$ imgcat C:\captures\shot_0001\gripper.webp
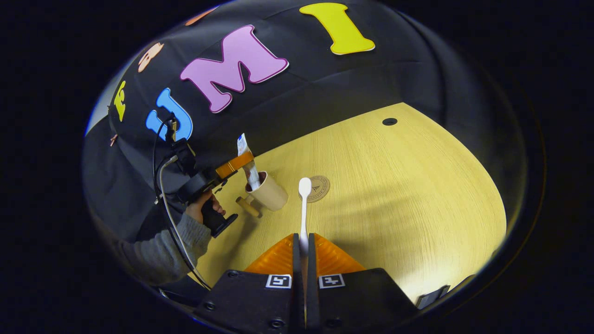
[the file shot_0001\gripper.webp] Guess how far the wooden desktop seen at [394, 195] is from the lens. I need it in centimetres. 24.8 cm.
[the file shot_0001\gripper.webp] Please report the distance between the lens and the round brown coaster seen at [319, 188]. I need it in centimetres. 37.6 cm.
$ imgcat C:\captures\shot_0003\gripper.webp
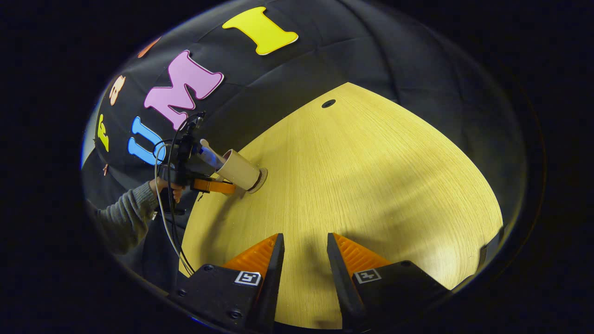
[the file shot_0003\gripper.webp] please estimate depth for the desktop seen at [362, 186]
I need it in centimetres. 20.0 cm.
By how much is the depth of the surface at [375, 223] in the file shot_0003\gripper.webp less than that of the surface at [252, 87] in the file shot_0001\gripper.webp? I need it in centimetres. 28.6 cm.
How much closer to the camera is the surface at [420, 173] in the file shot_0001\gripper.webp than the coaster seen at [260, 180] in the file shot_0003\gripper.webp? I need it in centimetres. 14.0 cm.
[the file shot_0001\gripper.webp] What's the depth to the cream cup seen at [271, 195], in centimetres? 36.4 cm.
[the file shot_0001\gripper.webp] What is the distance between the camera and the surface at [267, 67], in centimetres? 38.0 cm.
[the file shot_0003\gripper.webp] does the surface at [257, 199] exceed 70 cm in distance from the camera Nope.
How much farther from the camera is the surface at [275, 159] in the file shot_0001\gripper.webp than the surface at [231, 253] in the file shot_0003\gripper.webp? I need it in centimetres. 34.7 cm.
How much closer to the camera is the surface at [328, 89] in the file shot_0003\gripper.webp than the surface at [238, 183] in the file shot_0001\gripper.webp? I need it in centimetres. 8.4 cm.
